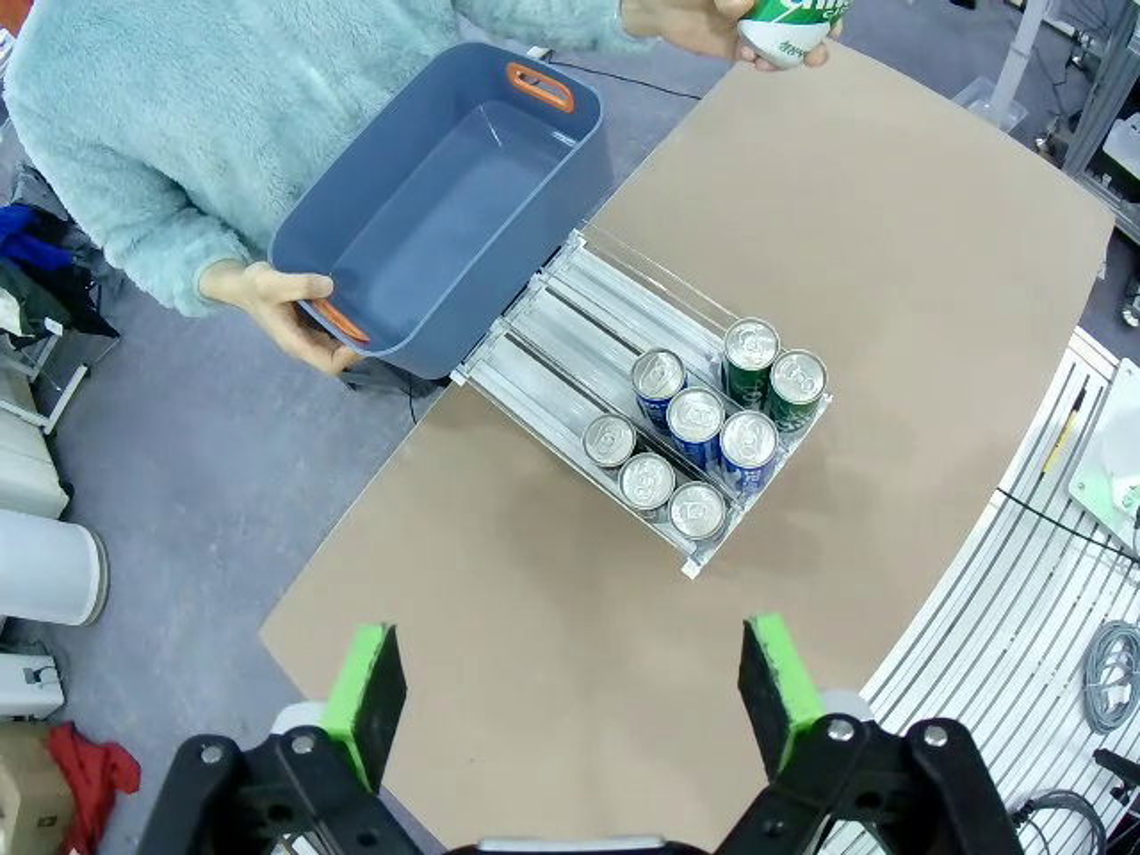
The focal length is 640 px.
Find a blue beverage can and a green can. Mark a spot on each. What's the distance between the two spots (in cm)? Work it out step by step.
Blue beverage can: at (695, 410), depth ≈ 56.1 cm
Green can: at (750, 339), depth ≈ 56.8 cm
Gap across the image ≈ 8.5 cm
Depth gap = 56.8 - 56.1 = 0.7 cm
Straight-line distance = √(gap across the image² + depth gap²) = √(8.5² + 0.7²) = 8.5 cm
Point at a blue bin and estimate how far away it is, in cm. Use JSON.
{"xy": [433, 221], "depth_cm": 63.1}
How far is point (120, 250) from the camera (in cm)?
57.5
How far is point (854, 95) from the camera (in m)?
0.769
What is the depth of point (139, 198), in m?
0.558
